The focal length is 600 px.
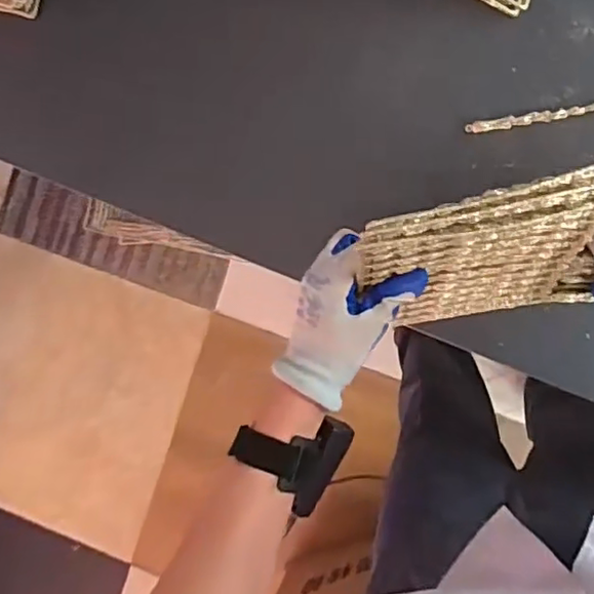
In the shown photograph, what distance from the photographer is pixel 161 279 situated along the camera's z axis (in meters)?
1.49

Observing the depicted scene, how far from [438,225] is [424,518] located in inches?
15.10

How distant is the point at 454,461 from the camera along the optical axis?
0.73 m

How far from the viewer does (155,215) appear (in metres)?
0.74

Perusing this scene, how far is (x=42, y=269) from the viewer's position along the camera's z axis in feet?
5.18

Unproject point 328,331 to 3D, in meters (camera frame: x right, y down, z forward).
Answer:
(0.029, 0.019, 0.466)

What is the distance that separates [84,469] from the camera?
63.62 inches

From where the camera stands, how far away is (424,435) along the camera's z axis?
79.0 cm

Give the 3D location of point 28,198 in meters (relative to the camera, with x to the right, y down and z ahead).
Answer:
(-0.623, -0.266, 1.558)

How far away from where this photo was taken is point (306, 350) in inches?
18.77

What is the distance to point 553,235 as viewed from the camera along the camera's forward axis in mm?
425

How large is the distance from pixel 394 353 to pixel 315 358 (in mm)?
792

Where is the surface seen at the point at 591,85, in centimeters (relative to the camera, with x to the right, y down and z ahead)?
(29.9, -21.3, 53.2)

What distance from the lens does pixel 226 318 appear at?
4.883 feet
